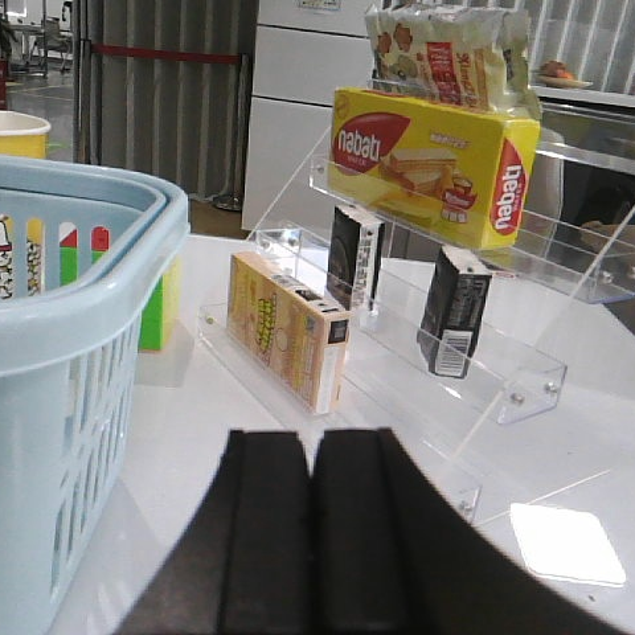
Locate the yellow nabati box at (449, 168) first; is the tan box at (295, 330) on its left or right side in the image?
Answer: left
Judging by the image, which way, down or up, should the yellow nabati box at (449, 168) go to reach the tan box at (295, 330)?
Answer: down
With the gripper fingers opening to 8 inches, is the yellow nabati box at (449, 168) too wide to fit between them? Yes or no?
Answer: no
